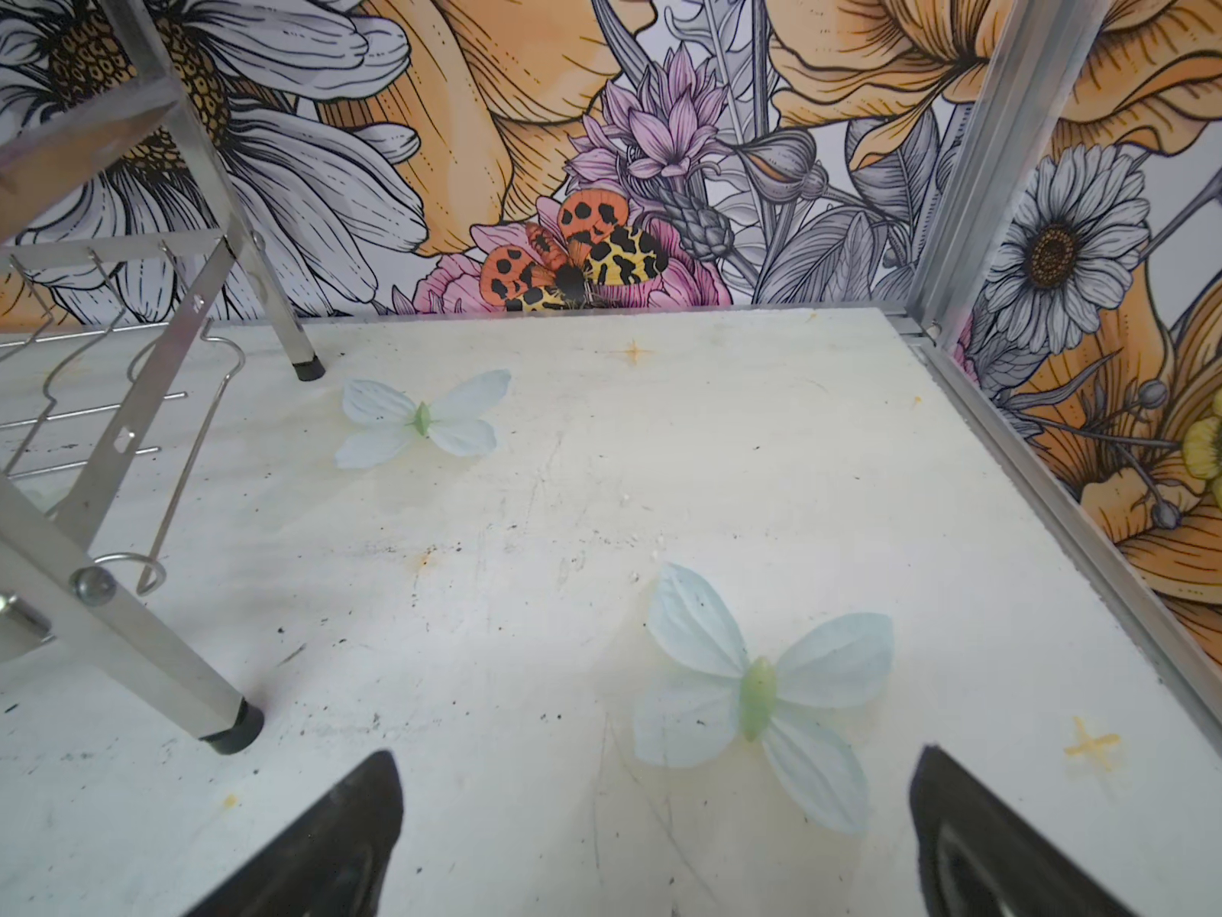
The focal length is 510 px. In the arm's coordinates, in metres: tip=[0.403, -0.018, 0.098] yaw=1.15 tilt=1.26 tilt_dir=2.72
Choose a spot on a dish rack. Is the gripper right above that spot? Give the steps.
Dish rack: at (60, 597)
Where the gripper would land: (648, 886)
Offset right in the image: about -0.149 m
Offset up in the image: about 0.043 m
Image right, in the arm's axes = (cos(yaw), sin(yaw)) = (cos(1.15), sin(1.15)) = (0.408, 0.913)
Image up, in the arm's axes = (-sin(yaw), cos(yaw)) = (-0.913, 0.408)
Move = offset right * image right + offset up * image up = -0.149 * (0.408, 0.913) + 0.043 * (-0.913, 0.408) = (-0.100, -0.118) m
Target = tip + move = (0.403, -0.018) + (-0.100, -0.118) = (0.303, -0.136) m
Length of the move = sqrt((-0.100)^2 + (-0.118)^2) = 0.155 m
Lined up (within 0.02 m)? 0.155 >= 0.02, so no
